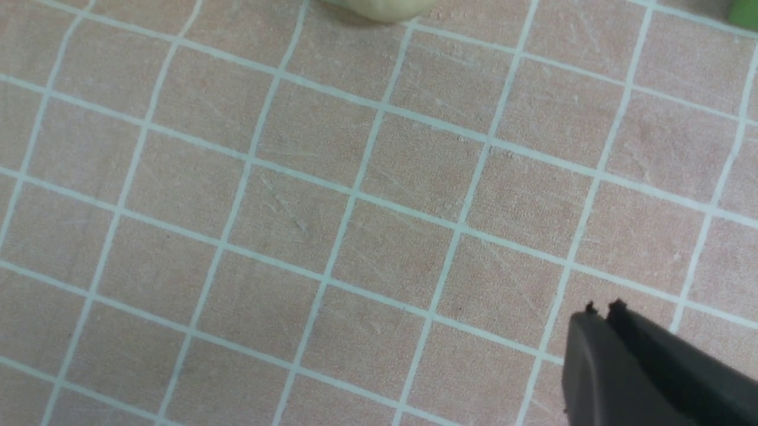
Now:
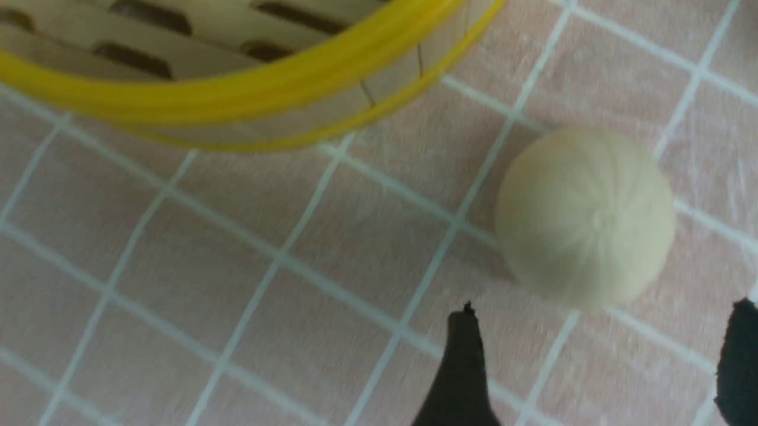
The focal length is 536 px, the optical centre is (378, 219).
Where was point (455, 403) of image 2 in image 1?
on the gripper
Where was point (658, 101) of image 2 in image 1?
out of view
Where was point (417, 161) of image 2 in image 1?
out of view
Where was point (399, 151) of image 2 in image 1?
out of view
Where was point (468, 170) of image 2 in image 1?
out of view
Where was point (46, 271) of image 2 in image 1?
out of view
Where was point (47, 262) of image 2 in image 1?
out of view
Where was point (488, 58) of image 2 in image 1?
out of view
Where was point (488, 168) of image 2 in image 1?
out of view
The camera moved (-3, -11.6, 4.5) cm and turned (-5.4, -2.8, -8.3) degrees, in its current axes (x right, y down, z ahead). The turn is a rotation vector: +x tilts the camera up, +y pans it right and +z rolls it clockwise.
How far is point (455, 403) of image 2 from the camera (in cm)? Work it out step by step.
In image 1: it moves with the camera, so can't triangulate
Estimated depth ~ 8.8 cm
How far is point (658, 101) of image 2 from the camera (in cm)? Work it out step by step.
In image 1: out of view, so can't triangulate
Estimated depth ~ 18.5 cm
